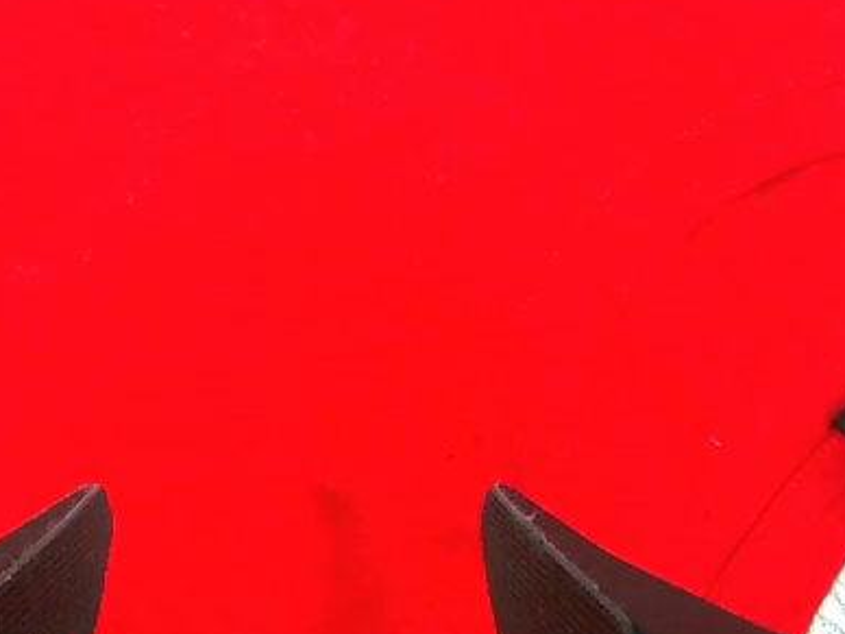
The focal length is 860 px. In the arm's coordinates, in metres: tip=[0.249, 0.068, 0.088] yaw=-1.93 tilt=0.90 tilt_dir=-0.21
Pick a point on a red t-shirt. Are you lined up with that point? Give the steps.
Red t-shirt: pixel (297, 208)
Going straight down, the gripper lands at: (350, 474)
Gap right in the picture ≈ -0.014 m
Gap up in the picture ≈ 0.071 m
Picture right, in the arm's axes = (cos(yaw), sin(yaw)) = (cos(-1.93), sin(-1.93)) = (-0.352, -0.936)
Picture up, in the arm's axes = (-sin(yaw), cos(yaw)) = (0.936, -0.352)
Move = gap right × picture right + gap up × picture up = -0.014 × (-0.352, -0.936) + 0.071 × (0.936, -0.352) = (0.071, -0.012) m
New position = tip + move = (0.249, 0.068) + (0.071, -0.012) = (0.320, 0.056) m
Distance to move = √(0.071² + (-0.012)²) = 0.072 m
Lined up (within 0.02 m)? 0.072 ≥ 0.02, so no
